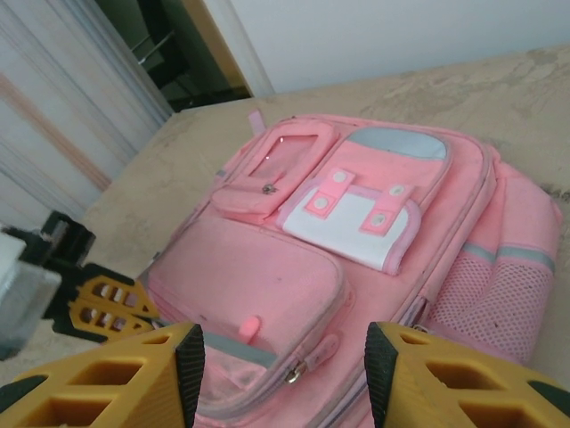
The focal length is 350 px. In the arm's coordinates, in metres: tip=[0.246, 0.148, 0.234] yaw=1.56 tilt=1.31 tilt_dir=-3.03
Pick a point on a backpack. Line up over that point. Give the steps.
Backpack: at (341, 223)
Where the gripper would land: below the picture
Gap right in the picture ≈ -0.007 m
Gap up in the picture ≈ 0.160 m
Picture right, in the arm's axes = (cos(yaw), sin(yaw)) = (cos(1.56), sin(1.56)) = (0.011, 1.000)
Picture up, in the arm's axes = (-sin(yaw), cos(yaw)) = (-1.000, 0.011)
Move = gap right × picture right + gap up × picture up = -0.007 × (0.011, 1.000) + 0.160 × (-1.000, 0.011) = (-0.160, -0.005) m
Goal = tip + move = (0.246, 0.148) + (-0.160, -0.005) = (0.086, 0.143) m
Length of the move = √((-0.160)² + (-0.005)²) = 0.160 m
Lined up before the move (within 0.02 m)? 0.160 ≥ 0.02, so no
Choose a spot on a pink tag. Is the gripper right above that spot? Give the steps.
Pink tag: at (339, 178)
Where the gripper would land: below the picture
Gap right in the picture ≈ -0.001 m
Gap up in the picture ≈ 0.212 m
Picture right, in the arm's axes = (cos(yaw), sin(yaw)) = (cos(1.56), sin(1.56)) = (0.011, 1.000)
Picture up, in the arm's axes = (-sin(yaw), cos(yaw)) = (-1.000, 0.011)
Move = gap right × picture right + gap up × picture up = -0.001 × (0.011, 1.000) + 0.212 × (-1.000, 0.011) = (-0.212, 0.001) m
Goal = tip + move = (0.246, 0.148) + (-0.212, 0.001) = (0.034, 0.149) m
Length of the move = √((-0.212)² + 0.001²) = 0.212 m
Lined up (within 0.02 m)? 0.212 ≥ 0.02, so no
